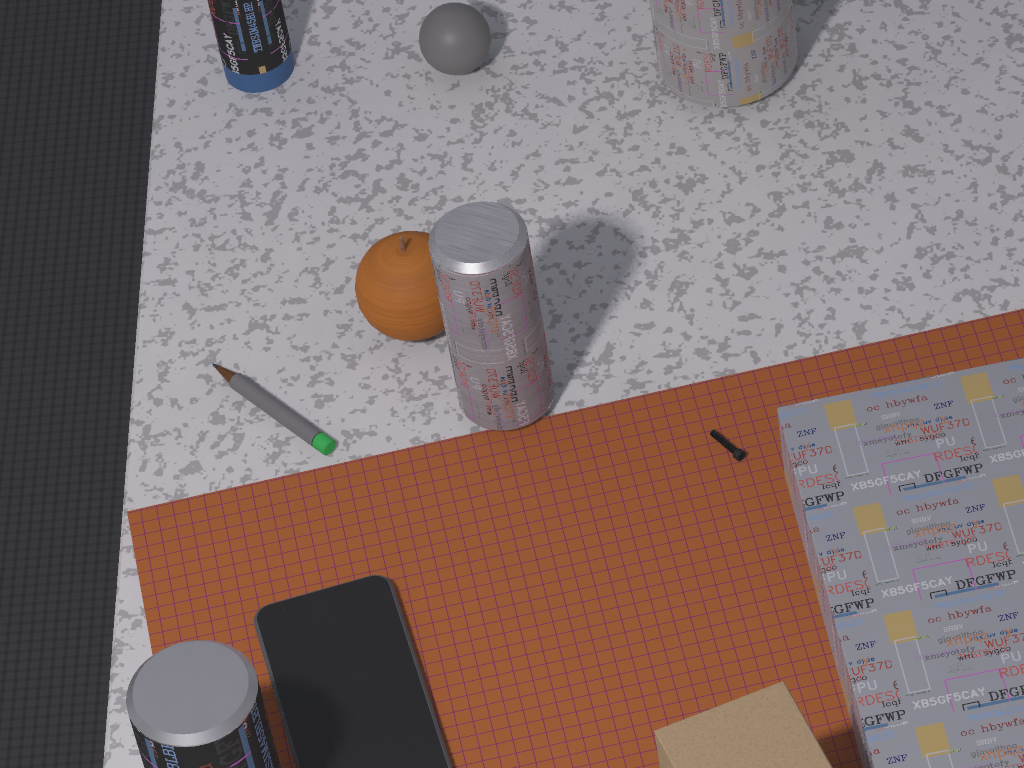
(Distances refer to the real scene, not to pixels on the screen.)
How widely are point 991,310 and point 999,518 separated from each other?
20.9 centimetres

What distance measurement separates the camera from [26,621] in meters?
3.426

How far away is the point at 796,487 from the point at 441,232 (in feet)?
0.762

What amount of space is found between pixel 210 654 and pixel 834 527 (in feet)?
1.094

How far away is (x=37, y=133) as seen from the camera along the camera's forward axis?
378.4cm

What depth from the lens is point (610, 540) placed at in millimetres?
2390

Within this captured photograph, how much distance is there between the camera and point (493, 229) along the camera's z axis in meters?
2.367

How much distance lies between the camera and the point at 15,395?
141.16 inches

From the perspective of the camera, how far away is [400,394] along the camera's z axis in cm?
248.1

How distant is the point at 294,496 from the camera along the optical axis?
2438 mm

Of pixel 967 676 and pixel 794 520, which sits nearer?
pixel 967 676

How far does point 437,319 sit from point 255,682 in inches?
13.46

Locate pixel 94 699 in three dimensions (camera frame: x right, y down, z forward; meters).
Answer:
(-0.315, 0.238, 3.367)

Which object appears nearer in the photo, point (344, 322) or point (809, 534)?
point (809, 534)

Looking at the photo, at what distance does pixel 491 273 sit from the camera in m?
2.354

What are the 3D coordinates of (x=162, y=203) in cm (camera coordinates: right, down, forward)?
(-20.4, -10.5, 260.4)

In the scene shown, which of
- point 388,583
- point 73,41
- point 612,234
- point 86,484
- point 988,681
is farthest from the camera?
point 73,41
